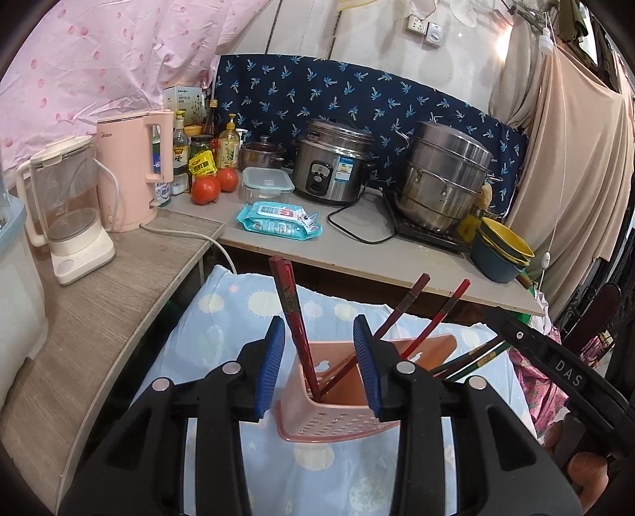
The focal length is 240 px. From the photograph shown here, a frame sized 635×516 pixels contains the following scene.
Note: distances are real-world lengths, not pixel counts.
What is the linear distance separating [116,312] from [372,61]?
118.7 centimetres

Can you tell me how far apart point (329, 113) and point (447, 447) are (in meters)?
1.063

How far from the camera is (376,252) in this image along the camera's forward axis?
608 mm

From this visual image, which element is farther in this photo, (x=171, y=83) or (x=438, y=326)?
(x=171, y=83)

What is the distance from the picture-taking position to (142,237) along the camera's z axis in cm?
39.8

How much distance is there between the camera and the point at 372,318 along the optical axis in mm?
442

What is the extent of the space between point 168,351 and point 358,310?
33.9 centimetres

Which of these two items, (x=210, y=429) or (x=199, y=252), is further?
(x=199, y=252)

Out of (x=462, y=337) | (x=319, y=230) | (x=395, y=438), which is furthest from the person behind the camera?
(x=319, y=230)

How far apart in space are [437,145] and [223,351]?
698 millimetres

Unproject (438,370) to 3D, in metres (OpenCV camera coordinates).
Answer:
(0.110, 0.104, 0.186)

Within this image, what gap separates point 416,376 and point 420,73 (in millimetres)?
1191

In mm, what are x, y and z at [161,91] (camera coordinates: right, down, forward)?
(-560, -595, 584)

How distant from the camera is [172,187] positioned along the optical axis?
598 millimetres

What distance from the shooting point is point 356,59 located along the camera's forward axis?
31.03 inches

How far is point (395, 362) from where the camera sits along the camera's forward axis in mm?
82

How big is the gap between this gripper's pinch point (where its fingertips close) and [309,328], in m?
0.266

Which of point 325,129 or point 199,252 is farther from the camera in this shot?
point 325,129

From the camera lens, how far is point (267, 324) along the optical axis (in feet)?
1.213

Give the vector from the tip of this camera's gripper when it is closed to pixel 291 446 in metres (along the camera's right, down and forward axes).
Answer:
(-0.032, 0.187, 0.092)

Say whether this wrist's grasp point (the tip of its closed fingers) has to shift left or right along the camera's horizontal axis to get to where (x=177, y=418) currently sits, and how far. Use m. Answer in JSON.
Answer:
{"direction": "left", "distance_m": 0.046}

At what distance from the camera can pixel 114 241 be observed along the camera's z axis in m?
0.365

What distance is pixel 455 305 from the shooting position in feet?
2.391

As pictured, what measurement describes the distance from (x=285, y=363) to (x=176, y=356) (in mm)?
156

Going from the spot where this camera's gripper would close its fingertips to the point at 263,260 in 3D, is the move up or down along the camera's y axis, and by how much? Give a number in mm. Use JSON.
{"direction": "up", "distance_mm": 29}

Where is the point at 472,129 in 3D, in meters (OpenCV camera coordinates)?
(0.666, -0.552, 0.794)

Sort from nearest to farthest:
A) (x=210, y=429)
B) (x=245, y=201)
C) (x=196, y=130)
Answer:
(x=210, y=429)
(x=245, y=201)
(x=196, y=130)
